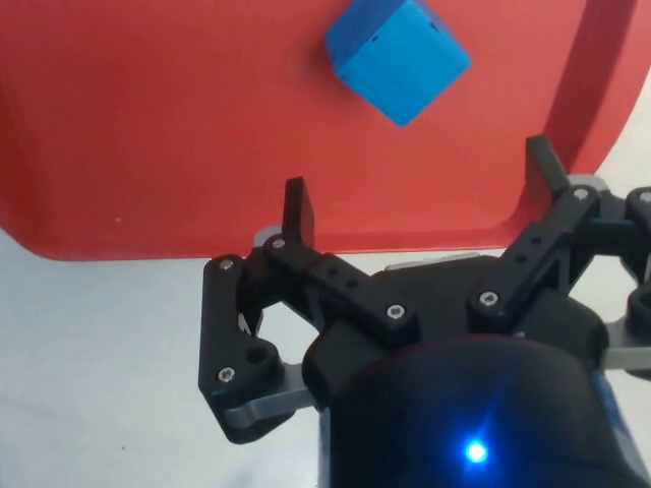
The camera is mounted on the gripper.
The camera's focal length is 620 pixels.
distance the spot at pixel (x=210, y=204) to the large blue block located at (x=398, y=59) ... 170 millimetres
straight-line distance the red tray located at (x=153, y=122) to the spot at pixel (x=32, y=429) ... 345 millimetres
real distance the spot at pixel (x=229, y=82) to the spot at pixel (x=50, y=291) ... 215 millimetres
